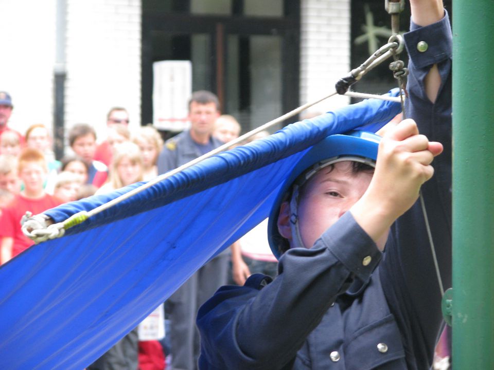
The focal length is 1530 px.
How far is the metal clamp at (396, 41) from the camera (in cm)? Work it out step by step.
Edges: (396, 34), (396, 54)
True span ≈ 4.1 cm
Span in the image = 54 - 34 = 20 px
Distance = focal length × true span / span in the image = 1530 × 4.1 / 20 = 313.6 cm
